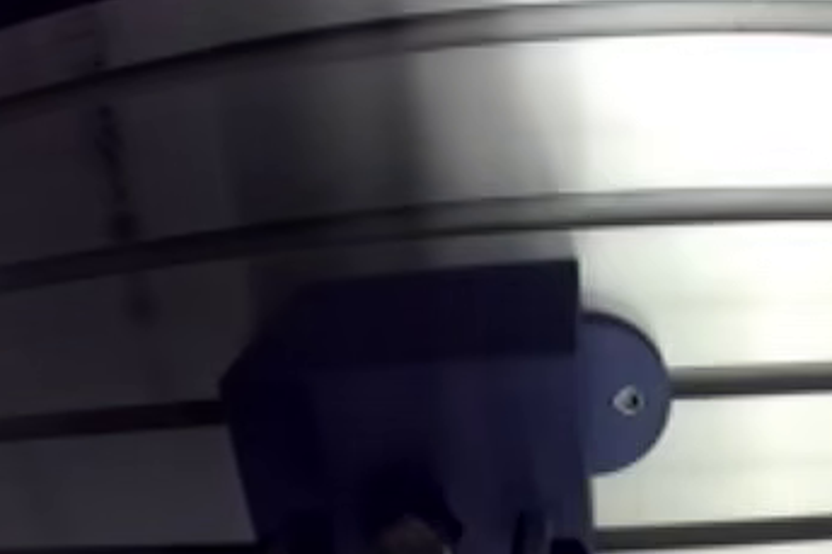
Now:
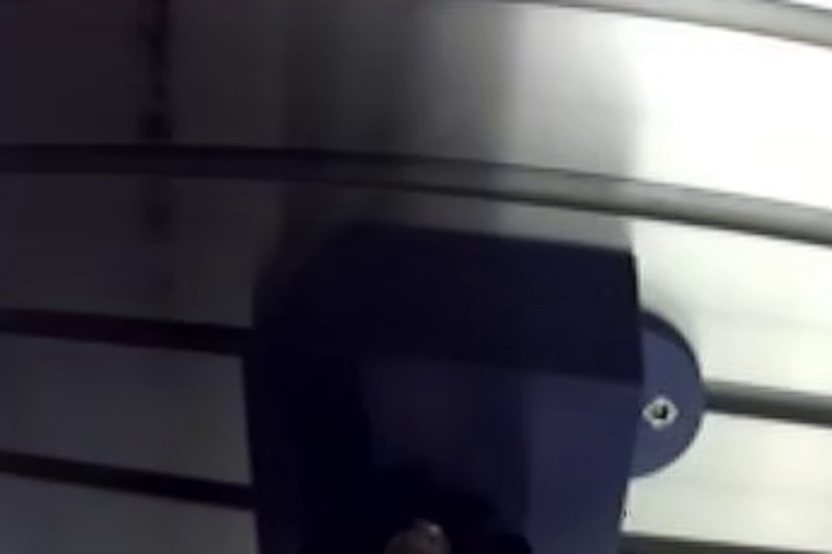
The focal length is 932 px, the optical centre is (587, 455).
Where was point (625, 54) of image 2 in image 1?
[533, 79]
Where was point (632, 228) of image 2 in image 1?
[574, 239]
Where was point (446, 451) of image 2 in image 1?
[419, 479]
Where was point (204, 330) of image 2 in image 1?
[203, 405]
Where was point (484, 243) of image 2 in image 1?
[432, 276]
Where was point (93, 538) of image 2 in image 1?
out of view
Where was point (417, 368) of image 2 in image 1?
[378, 409]
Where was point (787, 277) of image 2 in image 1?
[730, 258]
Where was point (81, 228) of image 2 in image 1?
[73, 331]
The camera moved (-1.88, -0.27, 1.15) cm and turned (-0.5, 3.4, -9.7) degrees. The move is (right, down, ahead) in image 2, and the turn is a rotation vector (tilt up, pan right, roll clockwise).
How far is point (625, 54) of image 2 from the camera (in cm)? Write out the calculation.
In image 1: (533, 79)
Lens distortion: too large to triangulate
Estimated depth ≈ 20.4 cm
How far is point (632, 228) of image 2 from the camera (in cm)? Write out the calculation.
In image 1: (574, 239)
Lens distortion: small
Without the rotation = (574, 239) rotated by (0.5, -3.4, 9.7) degrees = (556, 226)
Disparity in x = 556 - 632 = -76 px
Pixels from centre = 556 - 587 = -31 px
Depth = (focal length × move right - pixels from centre × move ahead) / disparity = (932 × (-1.88) - (-31) × 1.15) / (-76) = (-1752.16 - (-35.65)) / (-76) = -1716.51 / (-76) = 22.6 cm
